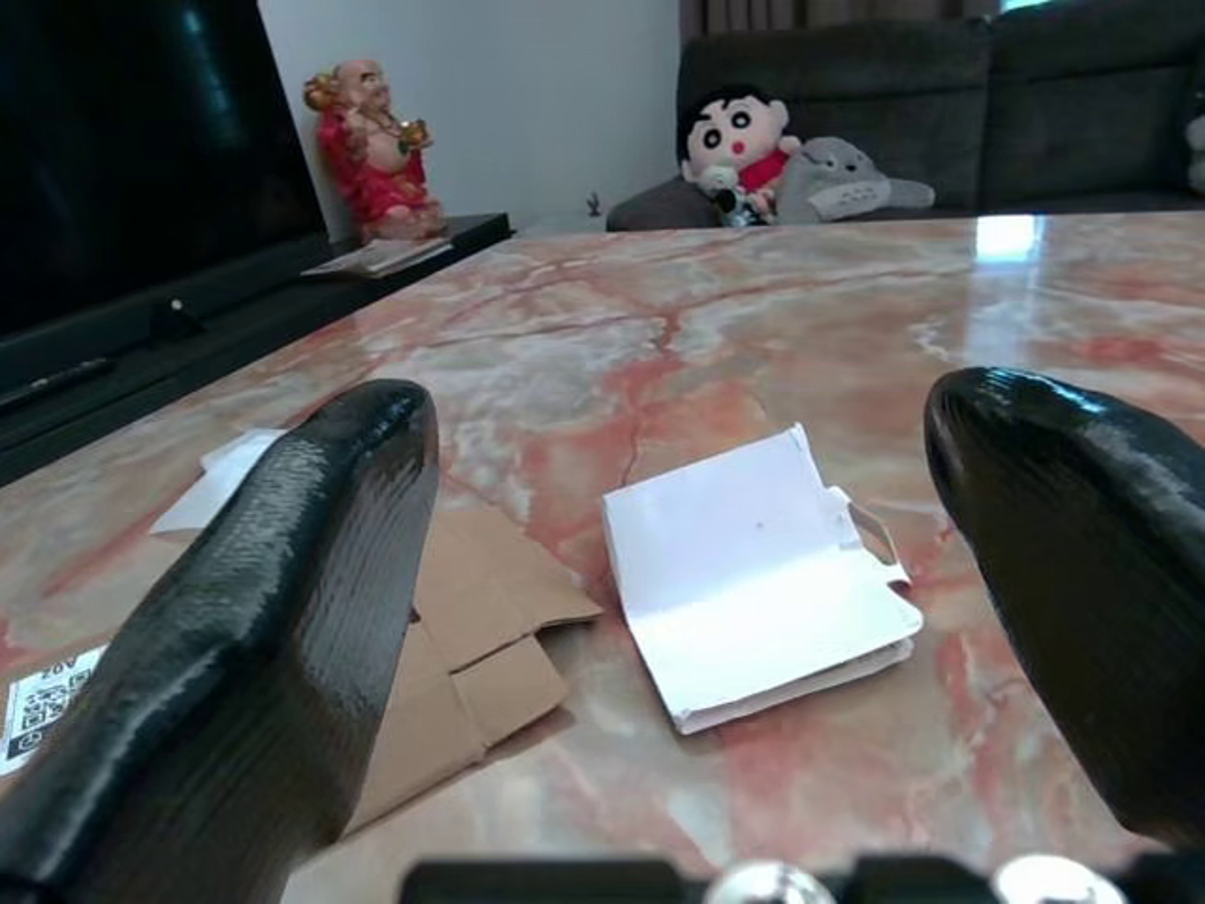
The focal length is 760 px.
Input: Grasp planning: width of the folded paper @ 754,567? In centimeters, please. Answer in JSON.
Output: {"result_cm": 9.3}
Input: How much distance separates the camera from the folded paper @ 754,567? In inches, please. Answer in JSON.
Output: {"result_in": 10.9}
